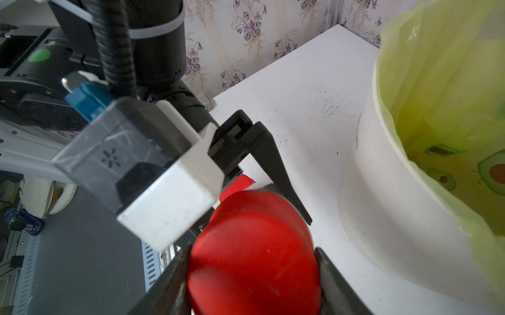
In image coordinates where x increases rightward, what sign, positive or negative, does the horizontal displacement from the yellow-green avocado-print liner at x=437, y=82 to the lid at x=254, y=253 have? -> Negative
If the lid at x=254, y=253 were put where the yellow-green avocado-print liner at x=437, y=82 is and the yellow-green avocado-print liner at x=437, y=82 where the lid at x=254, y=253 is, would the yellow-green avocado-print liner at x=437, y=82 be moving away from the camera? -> No
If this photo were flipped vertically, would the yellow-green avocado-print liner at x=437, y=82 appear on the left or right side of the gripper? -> Right
